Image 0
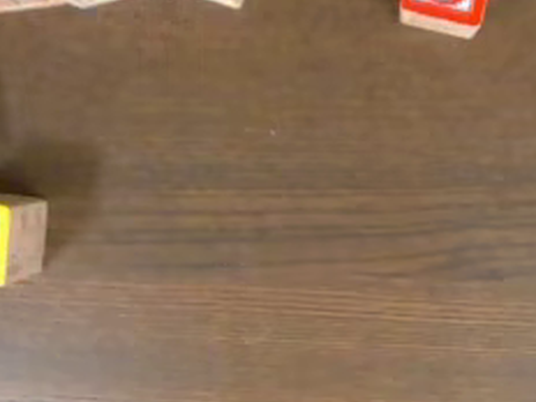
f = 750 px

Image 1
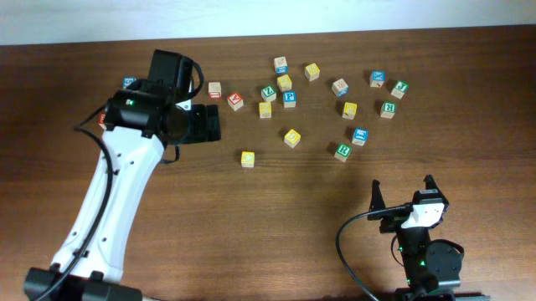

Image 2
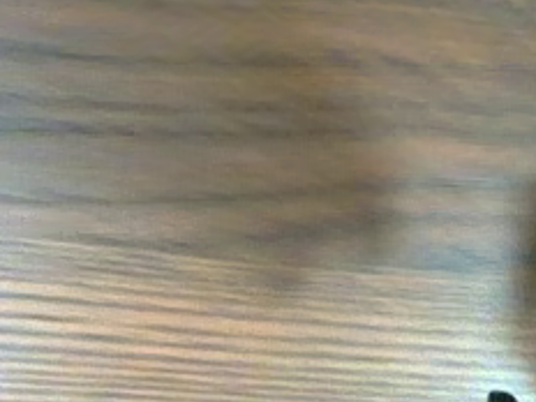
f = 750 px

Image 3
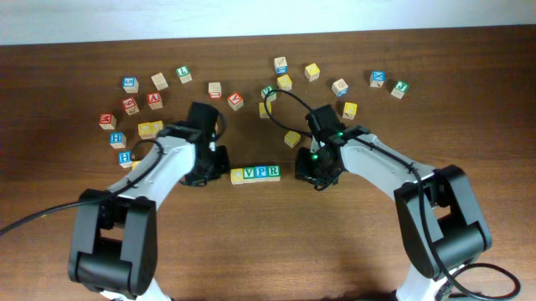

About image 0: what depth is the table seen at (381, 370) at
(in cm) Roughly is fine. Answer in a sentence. I'd estimate 31 centimetres.
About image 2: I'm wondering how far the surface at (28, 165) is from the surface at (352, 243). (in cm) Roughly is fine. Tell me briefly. About 4 centimetres.
